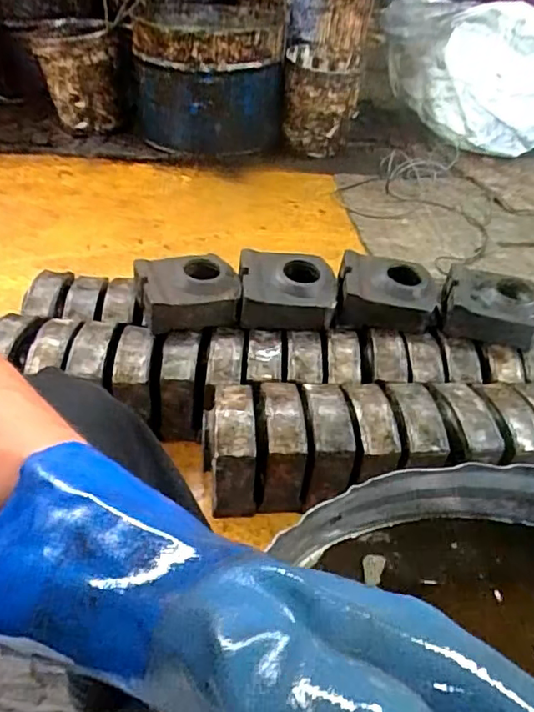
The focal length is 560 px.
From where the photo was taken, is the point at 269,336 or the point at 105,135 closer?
the point at 269,336

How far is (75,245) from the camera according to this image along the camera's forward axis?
1.660 metres

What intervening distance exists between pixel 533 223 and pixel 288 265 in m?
1.341

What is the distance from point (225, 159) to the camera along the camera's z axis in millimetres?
2332

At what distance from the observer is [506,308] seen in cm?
108.4

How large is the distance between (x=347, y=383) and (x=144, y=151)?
174.1 cm

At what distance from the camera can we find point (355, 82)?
2.169 metres

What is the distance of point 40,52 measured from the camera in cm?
219.0

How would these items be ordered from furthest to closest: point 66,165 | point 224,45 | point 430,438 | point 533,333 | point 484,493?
point 66,165 > point 224,45 > point 533,333 > point 430,438 > point 484,493

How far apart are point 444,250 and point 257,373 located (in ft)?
3.380

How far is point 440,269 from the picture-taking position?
1614mm

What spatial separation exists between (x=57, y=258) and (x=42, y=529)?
5.015 ft

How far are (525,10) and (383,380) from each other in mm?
2034

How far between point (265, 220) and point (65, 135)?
1.164m

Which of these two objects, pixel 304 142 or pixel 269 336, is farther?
pixel 304 142

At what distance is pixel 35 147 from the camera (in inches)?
90.57

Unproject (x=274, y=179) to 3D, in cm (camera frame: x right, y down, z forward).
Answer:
(3.0, -66.3, 210.1)

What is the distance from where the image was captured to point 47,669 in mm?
744

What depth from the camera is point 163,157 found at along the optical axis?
2283mm

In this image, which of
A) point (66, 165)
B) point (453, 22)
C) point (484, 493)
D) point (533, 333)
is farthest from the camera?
point (453, 22)

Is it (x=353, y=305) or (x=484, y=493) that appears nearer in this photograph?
(x=484, y=493)

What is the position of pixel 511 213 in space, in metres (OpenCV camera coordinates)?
(0.919, -0.537, 2.098)

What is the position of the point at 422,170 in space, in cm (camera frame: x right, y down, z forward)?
(59.4, -70.9, 213.4)
